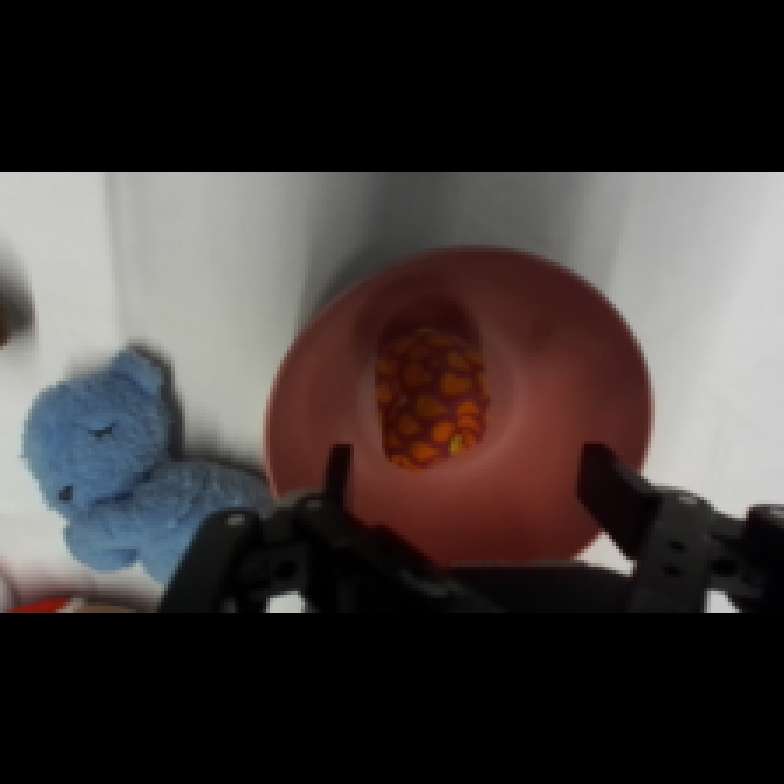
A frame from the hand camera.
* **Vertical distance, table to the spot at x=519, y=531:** 0.036 metres
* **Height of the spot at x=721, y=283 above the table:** 0.000 metres
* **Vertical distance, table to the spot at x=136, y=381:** 0.021 metres
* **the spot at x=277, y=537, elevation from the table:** 0.146 metres
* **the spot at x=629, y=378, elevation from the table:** 0.057 metres
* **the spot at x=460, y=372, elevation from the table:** 0.052 metres
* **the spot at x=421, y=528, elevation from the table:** 0.027 metres
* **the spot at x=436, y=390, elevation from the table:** 0.056 metres
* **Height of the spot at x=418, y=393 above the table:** 0.055 metres
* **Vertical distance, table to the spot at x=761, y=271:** 0.000 metres
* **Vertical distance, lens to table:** 0.234 metres
